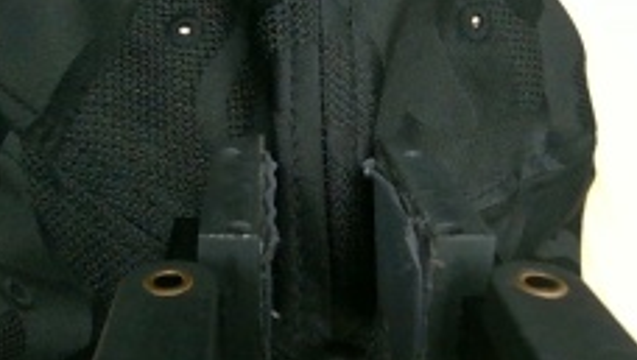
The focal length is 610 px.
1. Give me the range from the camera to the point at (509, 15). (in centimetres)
I'd say 15.4cm.
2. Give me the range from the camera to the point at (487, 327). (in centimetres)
I'd say 7.1cm.
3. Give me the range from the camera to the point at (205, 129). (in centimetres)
I'd say 12.1cm.
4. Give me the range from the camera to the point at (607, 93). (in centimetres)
I'd say 44.7cm.
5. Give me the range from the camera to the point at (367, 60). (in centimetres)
I'd say 12.1cm.
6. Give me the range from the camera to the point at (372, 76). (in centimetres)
I'd say 12.1cm.
